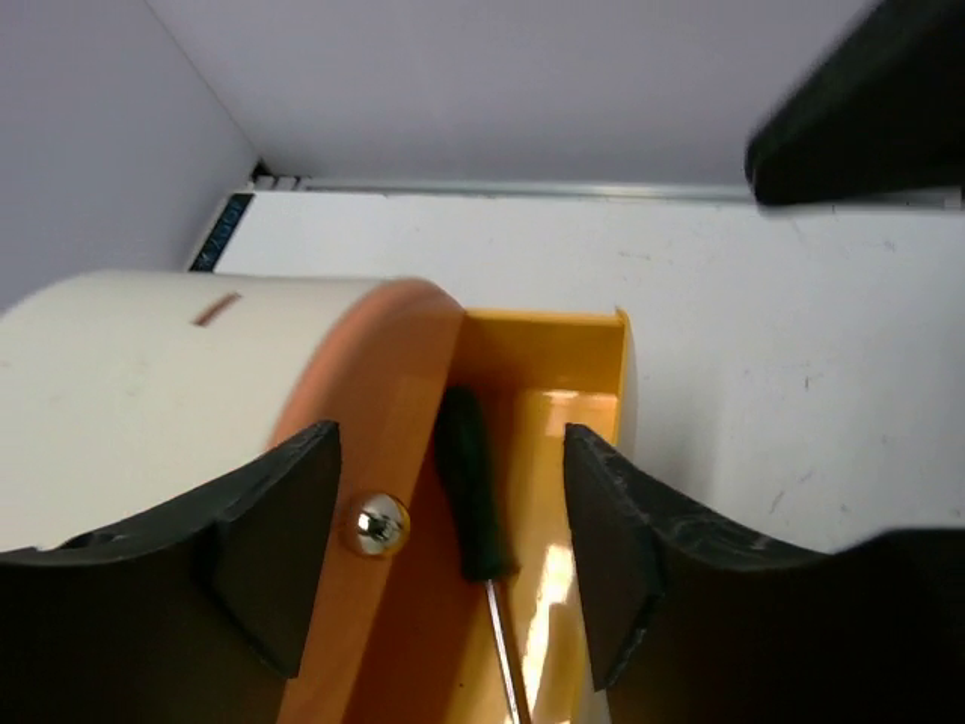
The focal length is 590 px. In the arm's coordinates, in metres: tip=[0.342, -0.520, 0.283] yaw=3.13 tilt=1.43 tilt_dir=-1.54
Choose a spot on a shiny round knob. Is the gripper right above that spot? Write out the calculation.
Shiny round knob: pixel (377, 521)
Going straight down, the gripper lands at: (545, 570)
Gap right in the image ≈ -0.037 m
Gap up in the image ≈ -0.007 m, ignoring height (the point only appears above the landing spot because of the viewpoint)
Image right, in the arm's axes = (cos(yaw), sin(yaw)) = (cos(3.13), sin(3.13)) = (-1.000, 0.012)
Image up, in the arm's axes = (-sin(yaw), cos(yaw)) = (-0.012, -1.000)
Move = gap right * image right + gap up * image up = -0.037 * (-1.000, 0.012) + (-0.007) * (-0.012, -1.000) = (0.037, 0.007) m
New position = tip + move = (0.342, -0.520) + (0.037, 0.007) = (0.379, -0.513) m
Distance to move = sqrt(0.037^2 + 0.007^2) = 0.038 m
Lined up (within 0.02 m)? 0.038 >= 0.02, so no
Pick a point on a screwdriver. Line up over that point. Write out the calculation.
Screwdriver: pixel (463, 466)
Going straight down, the gripper lands at: (545, 570)
Gap right in the image ≈ -0.033 m
Gap up in the image ≈ 0.044 m
Image right, in the arm's axes = (cos(yaw), sin(yaw)) = (cos(3.13), sin(3.13)) = (-1.000, 0.012)
Image up, in the arm's axes = (-sin(yaw), cos(yaw)) = (-0.012, -1.000)
Move = gap right * image right + gap up * image up = -0.033 * (-1.000, 0.012) + 0.044 * (-0.012, -1.000) = (0.032, -0.044) m
New position = tip + move = (0.342, -0.520) + (0.032, -0.044) = (0.374, -0.564) m
Distance to move = sqrt(0.032^2 + (-0.044)^2) = 0.054 m
Lined up already (within 0.02 m)? 0.054 >= 0.02, so no
